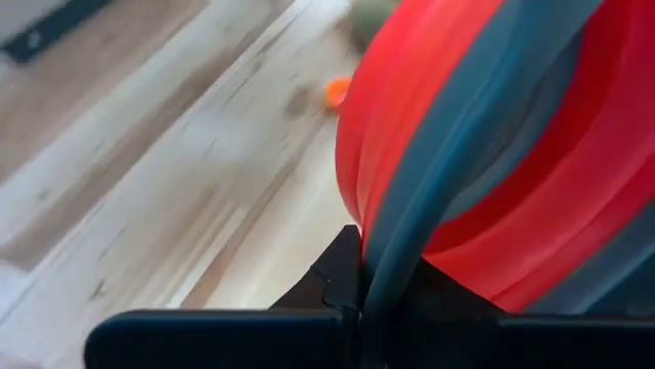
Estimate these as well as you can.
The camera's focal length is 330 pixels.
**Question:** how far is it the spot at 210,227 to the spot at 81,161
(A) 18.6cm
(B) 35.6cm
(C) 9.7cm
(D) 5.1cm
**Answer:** C

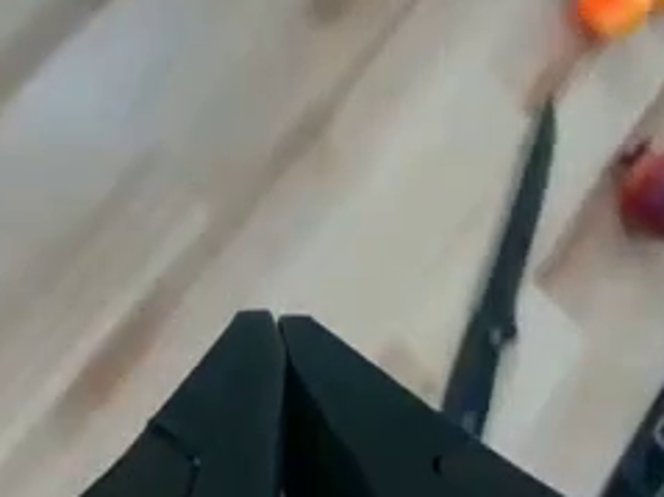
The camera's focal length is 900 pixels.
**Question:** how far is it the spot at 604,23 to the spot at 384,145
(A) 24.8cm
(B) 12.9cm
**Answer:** B

